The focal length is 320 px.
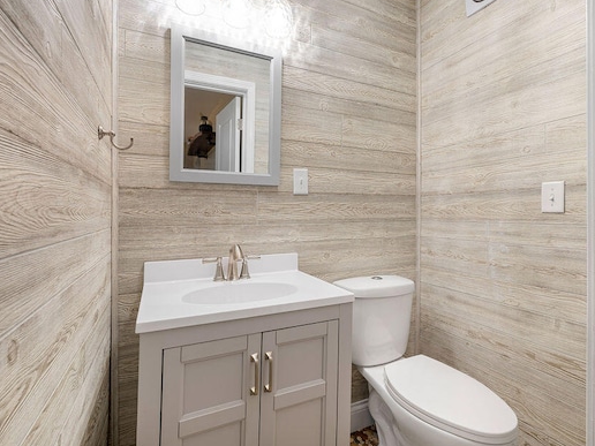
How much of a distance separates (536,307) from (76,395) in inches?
60.2

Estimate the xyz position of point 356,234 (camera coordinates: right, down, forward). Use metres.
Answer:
(0.32, 0.06, 1.68)

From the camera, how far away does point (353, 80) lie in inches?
65.3

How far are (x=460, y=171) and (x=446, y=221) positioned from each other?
0.88 ft

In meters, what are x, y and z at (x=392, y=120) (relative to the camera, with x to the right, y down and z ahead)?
(0.54, -0.58, 1.77)

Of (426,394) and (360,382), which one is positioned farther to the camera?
(360,382)

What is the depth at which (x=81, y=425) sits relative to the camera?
756mm

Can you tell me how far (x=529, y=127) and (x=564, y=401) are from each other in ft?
3.48

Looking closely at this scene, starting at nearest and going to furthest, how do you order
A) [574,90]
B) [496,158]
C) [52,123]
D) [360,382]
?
[52,123]
[574,90]
[496,158]
[360,382]

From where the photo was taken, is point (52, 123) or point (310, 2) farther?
point (310, 2)

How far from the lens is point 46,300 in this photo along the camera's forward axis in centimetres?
51

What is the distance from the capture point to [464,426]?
95cm

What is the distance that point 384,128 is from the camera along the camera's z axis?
5.73 ft

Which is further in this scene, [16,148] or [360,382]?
[360,382]

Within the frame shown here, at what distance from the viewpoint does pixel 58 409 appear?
1.88ft

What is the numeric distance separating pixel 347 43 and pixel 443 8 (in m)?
0.56

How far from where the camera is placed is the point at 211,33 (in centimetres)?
133

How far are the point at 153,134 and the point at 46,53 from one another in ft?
2.66

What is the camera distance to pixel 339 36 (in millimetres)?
1626

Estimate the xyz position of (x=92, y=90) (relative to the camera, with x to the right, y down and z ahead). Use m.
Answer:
(-0.51, -0.33, 0.82)

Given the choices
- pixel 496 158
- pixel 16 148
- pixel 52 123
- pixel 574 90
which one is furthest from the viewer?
pixel 496 158

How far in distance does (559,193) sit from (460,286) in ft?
2.04

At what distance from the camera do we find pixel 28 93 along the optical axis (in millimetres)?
426
